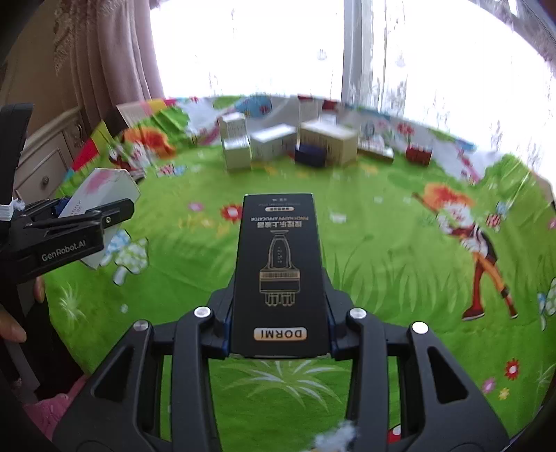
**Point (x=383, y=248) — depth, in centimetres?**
21.2 cm

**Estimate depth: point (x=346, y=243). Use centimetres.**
22.0 cm

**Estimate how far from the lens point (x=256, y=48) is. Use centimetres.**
46.1 cm

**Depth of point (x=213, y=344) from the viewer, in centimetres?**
6.6 cm

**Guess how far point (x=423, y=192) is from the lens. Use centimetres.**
29.2 cm

